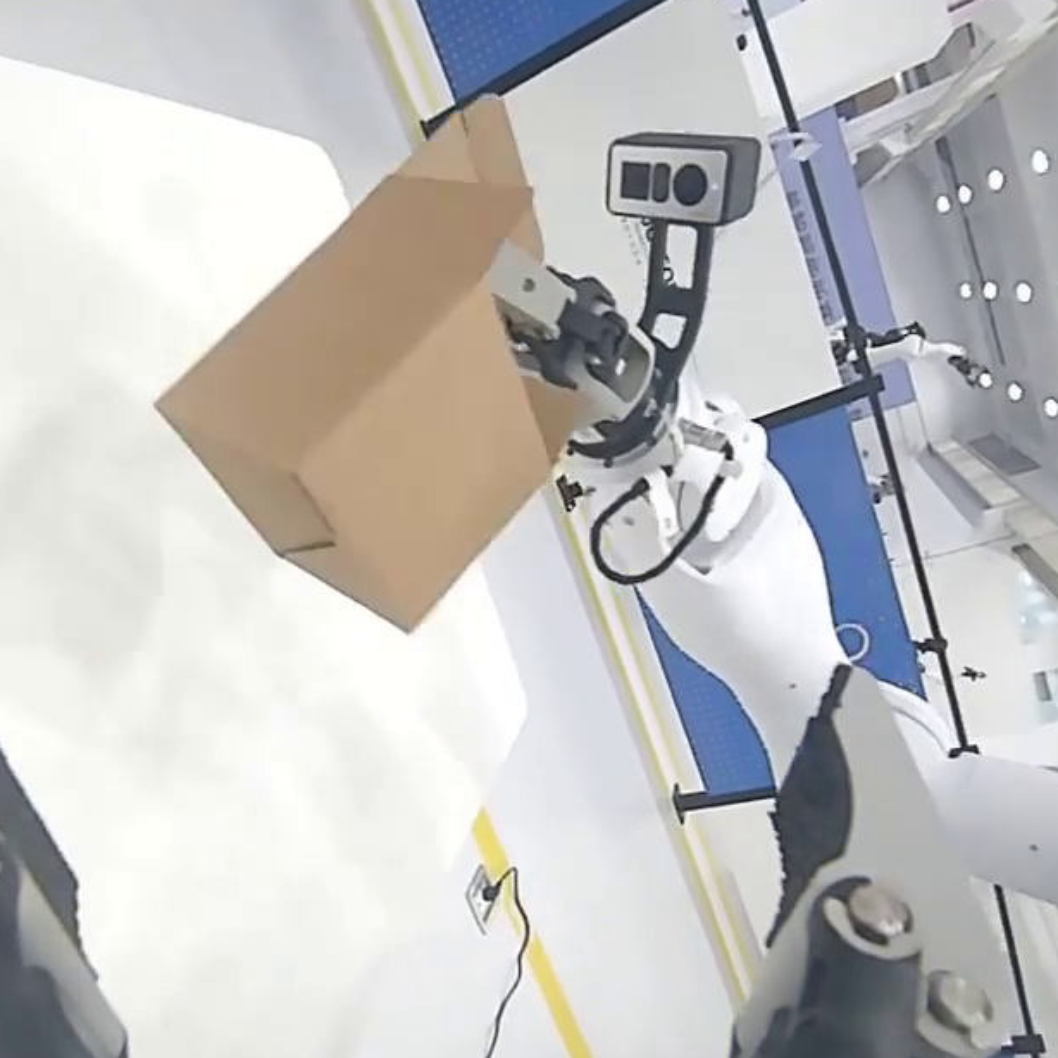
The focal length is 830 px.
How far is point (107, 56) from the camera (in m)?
1.513
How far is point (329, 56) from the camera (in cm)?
242.2
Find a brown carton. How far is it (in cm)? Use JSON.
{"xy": [367, 417], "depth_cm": 22.9}
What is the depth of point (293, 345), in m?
0.251
